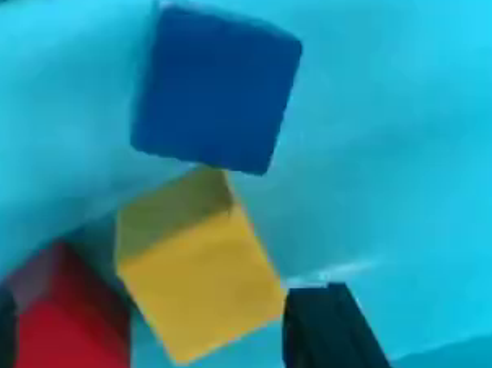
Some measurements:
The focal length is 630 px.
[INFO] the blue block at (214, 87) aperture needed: 4.9 cm
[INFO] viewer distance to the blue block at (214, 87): 20.9 cm
